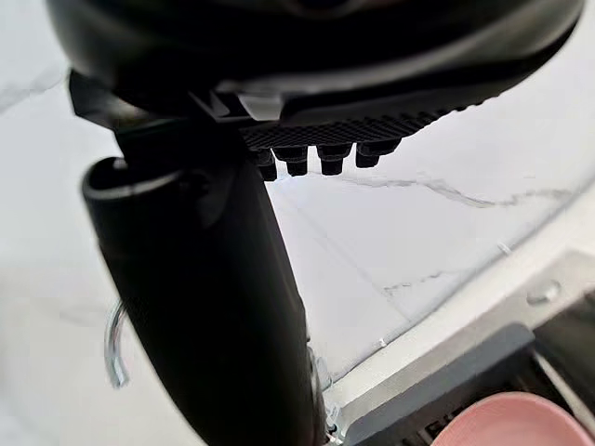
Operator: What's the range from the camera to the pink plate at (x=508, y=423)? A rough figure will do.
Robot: 21 centimeters
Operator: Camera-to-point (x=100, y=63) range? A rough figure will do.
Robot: 5 centimeters
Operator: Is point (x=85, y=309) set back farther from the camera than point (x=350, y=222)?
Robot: Yes
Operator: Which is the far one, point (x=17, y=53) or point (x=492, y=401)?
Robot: Point (x=17, y=53)
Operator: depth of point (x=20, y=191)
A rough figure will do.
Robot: 54 centimeters
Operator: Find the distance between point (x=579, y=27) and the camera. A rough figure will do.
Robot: 33 centimeters
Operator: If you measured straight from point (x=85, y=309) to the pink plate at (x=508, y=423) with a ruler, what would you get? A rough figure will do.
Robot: 67 centimeters
